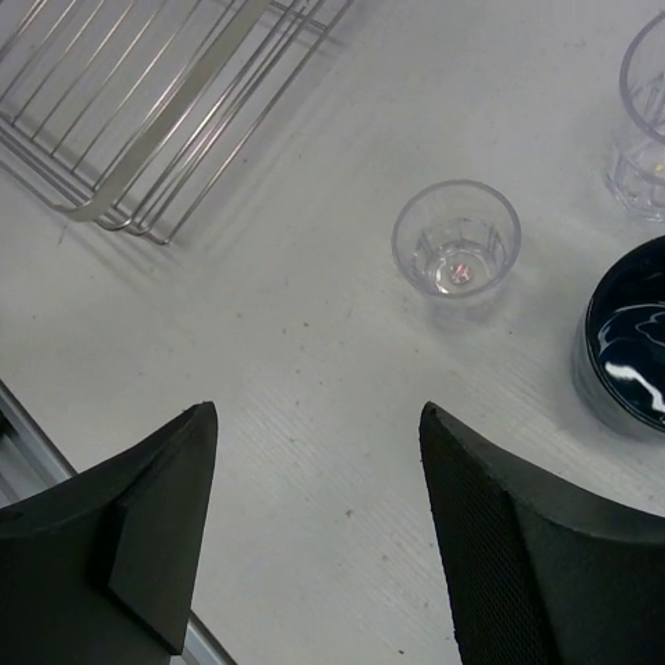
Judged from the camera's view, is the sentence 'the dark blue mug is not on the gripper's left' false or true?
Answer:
True.
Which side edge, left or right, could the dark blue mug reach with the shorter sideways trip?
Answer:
Right.
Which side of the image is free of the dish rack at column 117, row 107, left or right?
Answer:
Right.
